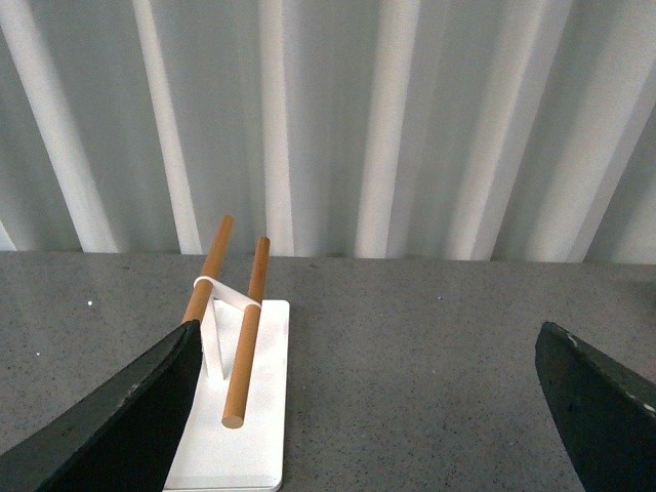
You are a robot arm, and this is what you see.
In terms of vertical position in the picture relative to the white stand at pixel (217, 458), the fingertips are further up.
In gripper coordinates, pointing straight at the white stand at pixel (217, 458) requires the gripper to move down.
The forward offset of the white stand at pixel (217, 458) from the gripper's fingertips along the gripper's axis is 0.146 m.
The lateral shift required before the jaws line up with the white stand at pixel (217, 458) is 0.108 m left.
